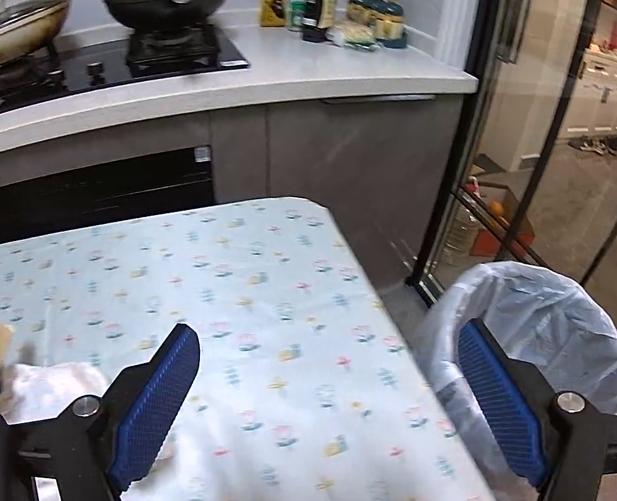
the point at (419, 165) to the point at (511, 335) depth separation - 49.6 centimeters
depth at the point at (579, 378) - 39.7 centimeters
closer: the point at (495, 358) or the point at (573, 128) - The point at (495, 358)
